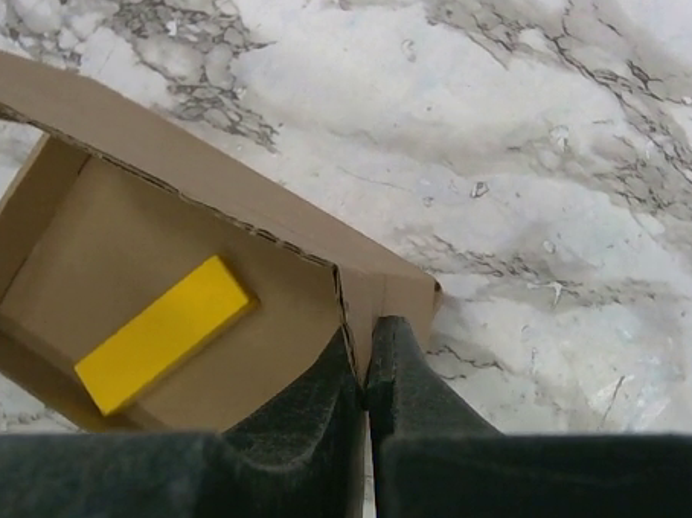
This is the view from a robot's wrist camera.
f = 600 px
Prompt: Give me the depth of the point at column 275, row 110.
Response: about 12.0 inches

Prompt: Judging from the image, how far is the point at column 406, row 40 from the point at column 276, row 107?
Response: about 2.9 inches

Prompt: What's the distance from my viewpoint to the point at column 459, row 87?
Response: about 11.3 inches

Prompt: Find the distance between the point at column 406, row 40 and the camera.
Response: about 11.6 inches

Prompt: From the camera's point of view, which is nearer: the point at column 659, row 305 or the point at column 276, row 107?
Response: the point at column 659, row 305

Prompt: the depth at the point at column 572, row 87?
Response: about 10.8 inches

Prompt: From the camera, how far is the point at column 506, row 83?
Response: about 11.1 inches

